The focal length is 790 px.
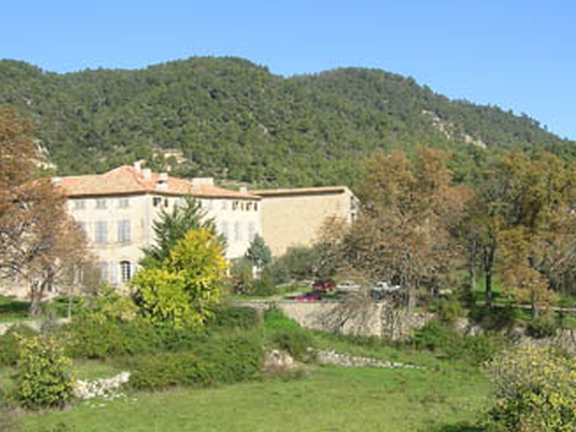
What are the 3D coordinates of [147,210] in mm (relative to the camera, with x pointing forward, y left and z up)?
(47641, 8219, 304)

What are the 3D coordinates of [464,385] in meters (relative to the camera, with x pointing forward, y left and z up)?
(28.83, -6.59, -6.33)

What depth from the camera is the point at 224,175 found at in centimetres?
7785

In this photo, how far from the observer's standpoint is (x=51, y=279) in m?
36.6

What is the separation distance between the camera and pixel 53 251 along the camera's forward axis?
1422 inches

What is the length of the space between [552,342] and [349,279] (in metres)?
13.3

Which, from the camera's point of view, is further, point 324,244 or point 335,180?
point 335,180

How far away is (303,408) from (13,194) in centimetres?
1734

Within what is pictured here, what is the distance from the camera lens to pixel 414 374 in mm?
31336

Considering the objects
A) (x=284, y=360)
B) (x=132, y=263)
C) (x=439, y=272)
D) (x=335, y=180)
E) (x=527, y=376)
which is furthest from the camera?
(x=335, y=180)

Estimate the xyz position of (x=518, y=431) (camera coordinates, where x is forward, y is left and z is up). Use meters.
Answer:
(18.57, -5.59, -5.22)

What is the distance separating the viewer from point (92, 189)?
161ft

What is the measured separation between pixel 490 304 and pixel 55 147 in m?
56.5

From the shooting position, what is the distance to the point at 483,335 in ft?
116

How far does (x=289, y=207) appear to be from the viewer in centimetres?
5700

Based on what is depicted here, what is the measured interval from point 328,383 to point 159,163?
50.9m

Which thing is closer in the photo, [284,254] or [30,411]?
[30,411]

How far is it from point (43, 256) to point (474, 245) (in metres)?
22.7

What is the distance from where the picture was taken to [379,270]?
1544 inches

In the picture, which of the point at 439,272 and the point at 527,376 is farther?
the point at 439,272

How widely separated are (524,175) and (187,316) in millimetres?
16799

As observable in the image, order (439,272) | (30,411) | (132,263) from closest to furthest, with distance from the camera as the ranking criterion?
(30,411) < (439,272) < (132,263)

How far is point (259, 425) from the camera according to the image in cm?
2252
